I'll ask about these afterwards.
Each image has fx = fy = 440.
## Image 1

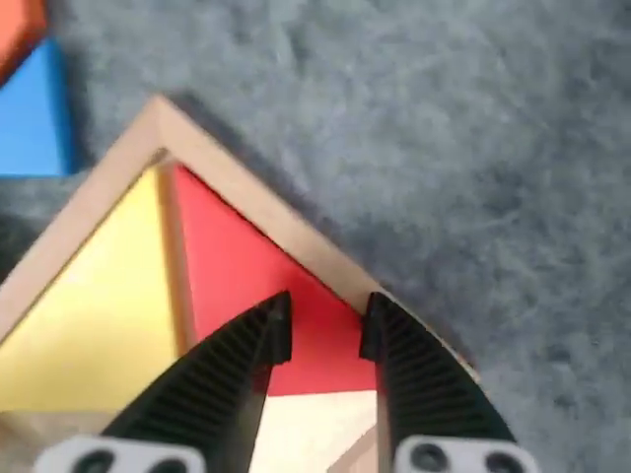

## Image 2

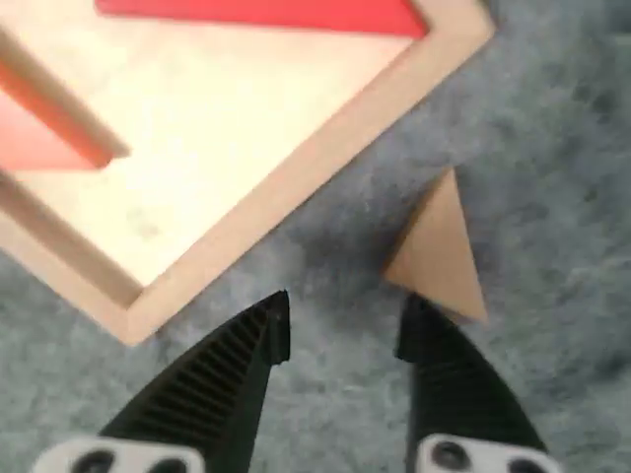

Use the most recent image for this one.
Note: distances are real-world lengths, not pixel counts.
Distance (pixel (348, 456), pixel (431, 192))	10 cm
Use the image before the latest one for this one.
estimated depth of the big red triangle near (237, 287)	13 cm
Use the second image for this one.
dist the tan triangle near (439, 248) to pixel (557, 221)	3 cm
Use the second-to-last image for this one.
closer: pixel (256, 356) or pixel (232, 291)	pixel (256, 356)
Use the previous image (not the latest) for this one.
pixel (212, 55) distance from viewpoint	12 cm
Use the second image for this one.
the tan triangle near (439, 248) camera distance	12 cm
